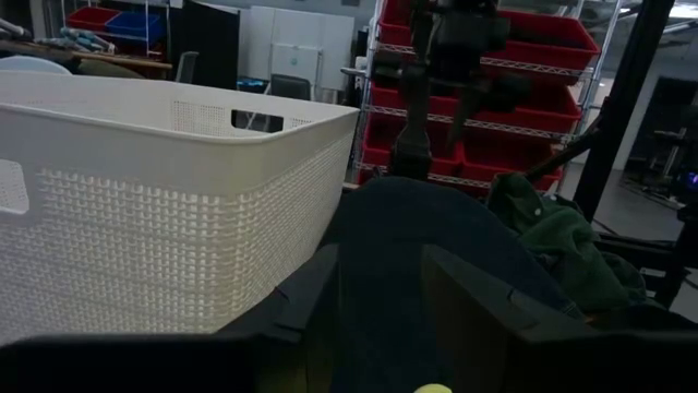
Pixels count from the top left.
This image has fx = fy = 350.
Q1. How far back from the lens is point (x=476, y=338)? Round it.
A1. around 7 cm

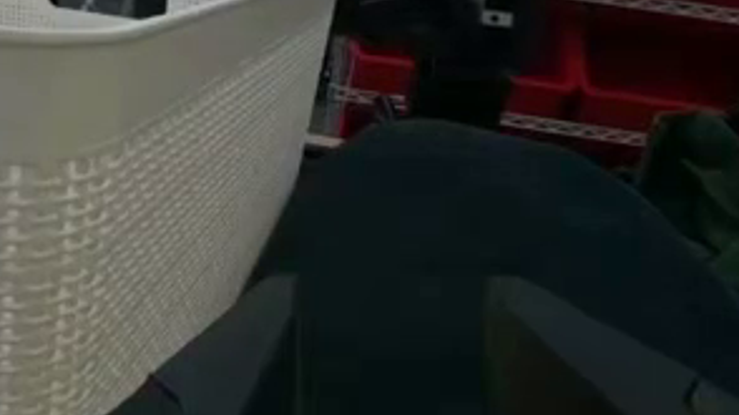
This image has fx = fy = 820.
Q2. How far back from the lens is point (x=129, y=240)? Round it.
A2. around 21 cm

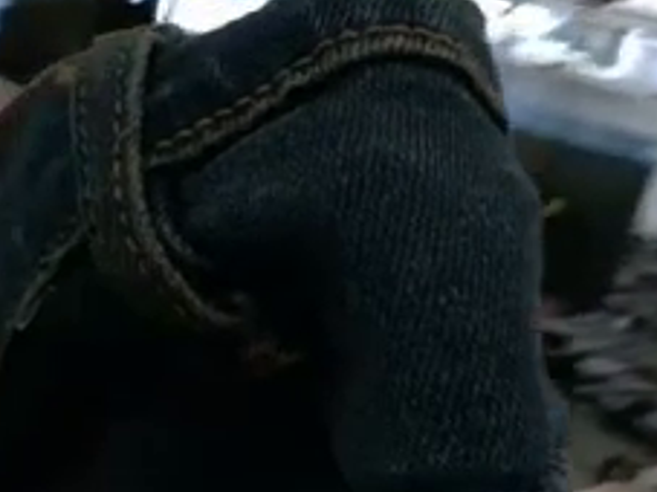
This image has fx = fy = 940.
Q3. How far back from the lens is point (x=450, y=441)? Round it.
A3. around 9 cm

